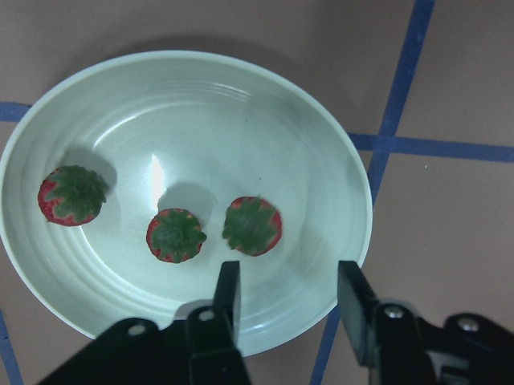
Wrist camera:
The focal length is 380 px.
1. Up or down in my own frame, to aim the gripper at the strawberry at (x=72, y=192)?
Up
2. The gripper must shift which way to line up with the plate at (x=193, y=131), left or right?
Left
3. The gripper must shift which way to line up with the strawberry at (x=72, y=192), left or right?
Left
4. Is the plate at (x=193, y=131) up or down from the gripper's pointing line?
Up
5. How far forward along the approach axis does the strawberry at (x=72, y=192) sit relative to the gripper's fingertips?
~2.8 cm
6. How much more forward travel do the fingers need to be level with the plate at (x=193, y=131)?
~4.5 cm
